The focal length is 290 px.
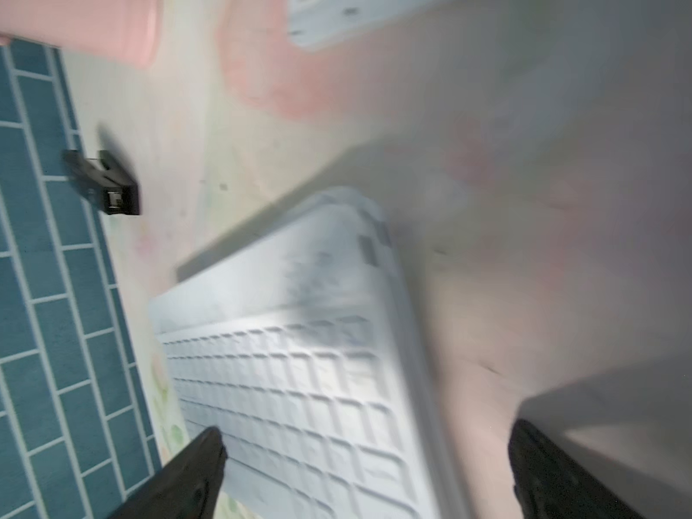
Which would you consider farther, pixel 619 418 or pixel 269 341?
pixel 269 341

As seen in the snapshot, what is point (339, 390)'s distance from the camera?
11.0cm

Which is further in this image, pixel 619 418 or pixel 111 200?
pixel 111 200

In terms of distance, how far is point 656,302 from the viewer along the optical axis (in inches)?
2.53

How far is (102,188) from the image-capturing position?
0.271 m

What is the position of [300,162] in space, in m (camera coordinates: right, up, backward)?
(-0.021, 0.041, -0.136)

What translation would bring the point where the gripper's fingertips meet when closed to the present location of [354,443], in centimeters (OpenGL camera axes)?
(-0.2, -1.3, -1.7)

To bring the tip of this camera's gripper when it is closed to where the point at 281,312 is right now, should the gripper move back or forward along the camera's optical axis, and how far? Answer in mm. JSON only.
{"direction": "forward", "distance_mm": 31}

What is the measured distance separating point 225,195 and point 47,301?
42.6cm

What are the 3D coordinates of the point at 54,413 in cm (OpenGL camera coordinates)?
(-41.2, -20.3, -42.6)

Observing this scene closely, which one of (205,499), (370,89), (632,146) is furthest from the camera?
(370,89)

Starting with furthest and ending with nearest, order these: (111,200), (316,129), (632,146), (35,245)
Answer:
(35,245) → (111,200) → (316,129) → (632,146)

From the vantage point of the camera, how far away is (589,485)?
62 millimetres

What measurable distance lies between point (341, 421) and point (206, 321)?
0.109 meters

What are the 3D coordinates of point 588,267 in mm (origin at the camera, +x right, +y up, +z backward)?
(62, -2, -72)

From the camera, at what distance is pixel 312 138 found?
0.129 m

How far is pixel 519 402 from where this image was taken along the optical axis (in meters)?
0.088

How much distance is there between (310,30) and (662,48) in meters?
0.110

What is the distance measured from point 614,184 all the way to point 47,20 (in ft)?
0.940

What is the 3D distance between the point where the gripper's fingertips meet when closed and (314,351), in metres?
0.033

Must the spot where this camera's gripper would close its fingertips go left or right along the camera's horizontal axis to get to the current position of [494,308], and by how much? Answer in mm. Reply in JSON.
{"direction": "right", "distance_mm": 41}

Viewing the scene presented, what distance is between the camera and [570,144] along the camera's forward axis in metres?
0.071

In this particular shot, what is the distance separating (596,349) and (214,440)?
11.2cm

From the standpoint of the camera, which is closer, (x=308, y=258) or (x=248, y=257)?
(x=308, y=258)

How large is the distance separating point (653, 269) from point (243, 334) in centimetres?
15.4

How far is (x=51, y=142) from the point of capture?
1.423 ft

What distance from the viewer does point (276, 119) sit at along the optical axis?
0.143m
